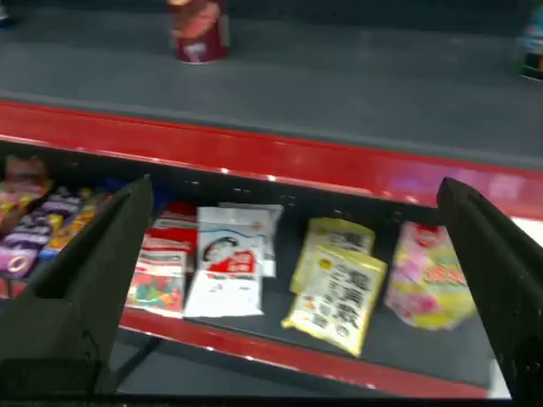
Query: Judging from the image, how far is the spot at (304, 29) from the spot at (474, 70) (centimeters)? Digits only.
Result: 23.1
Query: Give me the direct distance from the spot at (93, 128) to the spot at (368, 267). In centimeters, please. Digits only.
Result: 53.8
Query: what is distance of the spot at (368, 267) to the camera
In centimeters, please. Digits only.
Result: 71.5
